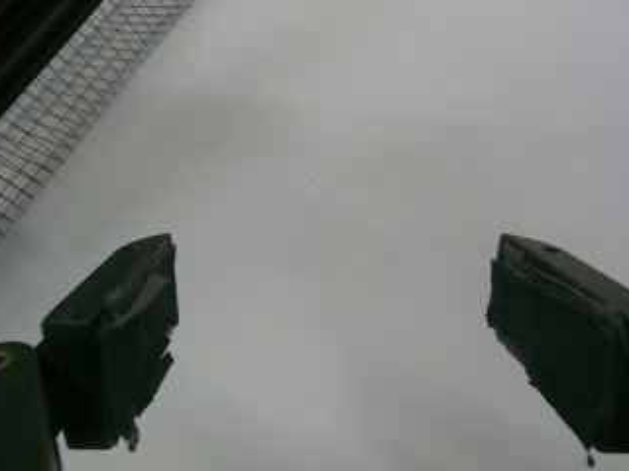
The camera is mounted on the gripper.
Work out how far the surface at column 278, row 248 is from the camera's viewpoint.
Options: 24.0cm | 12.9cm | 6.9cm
24.0cm
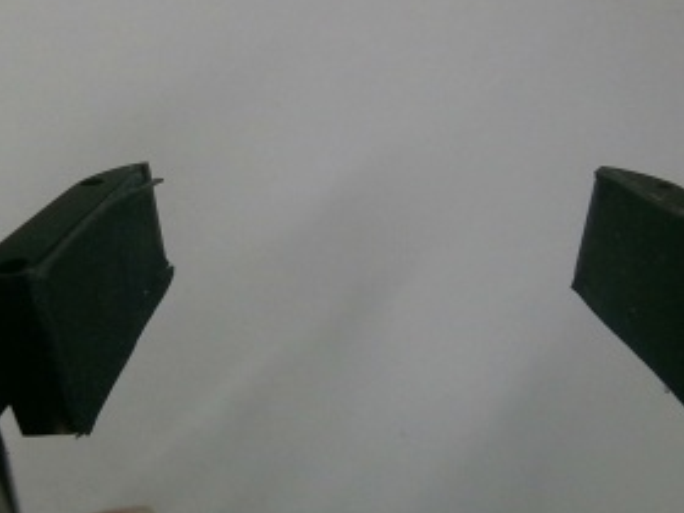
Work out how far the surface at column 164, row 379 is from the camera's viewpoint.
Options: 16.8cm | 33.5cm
16.8cm
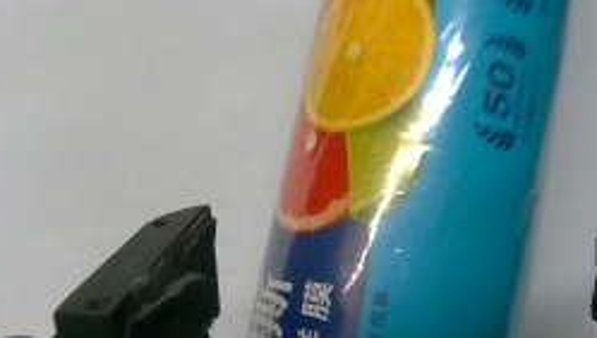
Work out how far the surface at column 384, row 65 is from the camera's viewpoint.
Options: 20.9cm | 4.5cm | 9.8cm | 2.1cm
9.8cm
